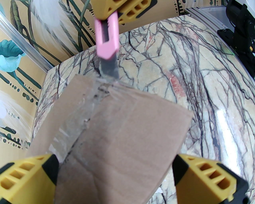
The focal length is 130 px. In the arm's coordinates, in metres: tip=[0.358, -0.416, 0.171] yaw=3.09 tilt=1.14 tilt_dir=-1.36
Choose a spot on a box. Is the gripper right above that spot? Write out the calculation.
Box: at (123, 139)
Spot straight below the gripper: (109, 159)
Gap right in the picture ≈ 0.015 m
Gap up in the picture ≈ 0.011 m
Picture right, in the arm's axes = (cos(yaw), sin(yaw)) = (cos(3.09), sin(3.09)) = (-0.999, 0.052)
Picture up, in the arm's axes = (-sin(yaw), cos(yaw)) = (-0.052, -0.999)
Move = gap right × picture right + gap up × picture up = 0.015 × (-0.999, 0.052) + 0.011 × (-0.052, -0.999) = (-0.016, -0.010) m
New position = tip + move = (0.358, -0.416) + (-0.016, -0.010) = (0.342, -0.426) m
Length of the move = √((-0.016)² + (-0.010)²) = 0.019 m
Lined up (within 0.02 m)? 0.019 < 0.02, so yes
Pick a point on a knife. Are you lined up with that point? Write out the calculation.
Knife: at (106, 39)
Spot straight below the gripper: (109, 159)
Gap right in the picture ≈ 0.013 m, after correcting for the viewing angle (in raw pixels, the point is left of the landing spot)
Gap up in the picture ≈ 0.105 m
Picture right, in the arm's axes = (cos(yaw), sin(yaw)) = (cos(3.09), sin(3.09)) = (-0.999, 0.052)
Picture up, in the arm's axes = (-sin(yaw), cos(yaw)) = (-0.052, -0.999)
Move = gap right × picture right + gap up × picture up = 0.013 × (-0.999, 0.052) + 0.105 × (-0.052, -0.999) = (-0.018, -0.104) m
New position = tip + move = (0.358, -0.416) + (-0.018, -0.104) = (0.340, -0.520) m
Length of the move = √((-0.018)² + (-0.104)²) = 0.106 m
Lined up (within 0.02 m)? 0.106 ≥ 0.02, so no
